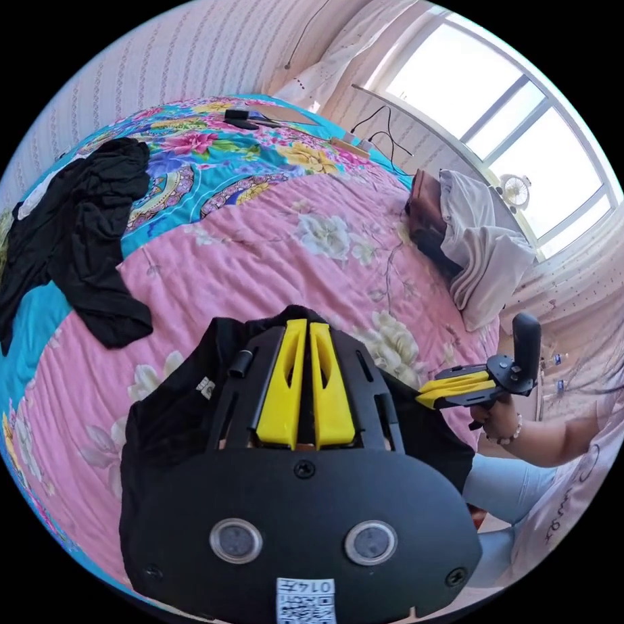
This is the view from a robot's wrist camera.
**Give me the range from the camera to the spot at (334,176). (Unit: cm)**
~54.8cm

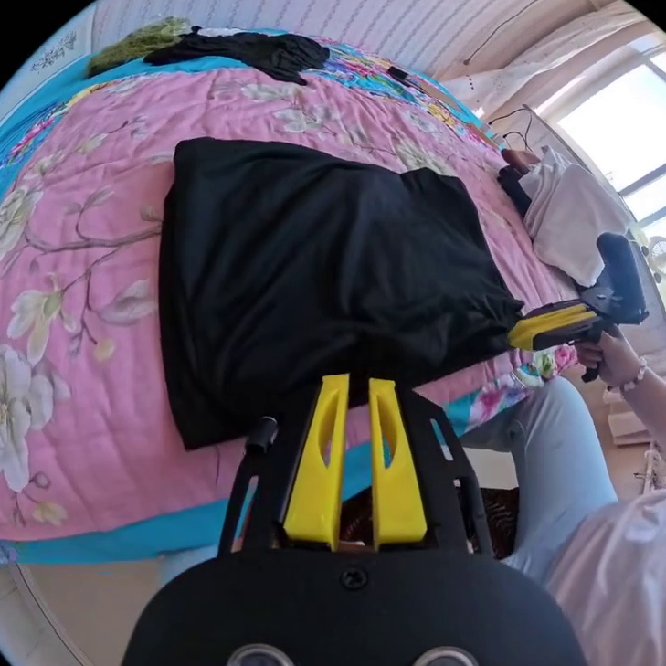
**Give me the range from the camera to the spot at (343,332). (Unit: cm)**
~26.3cm

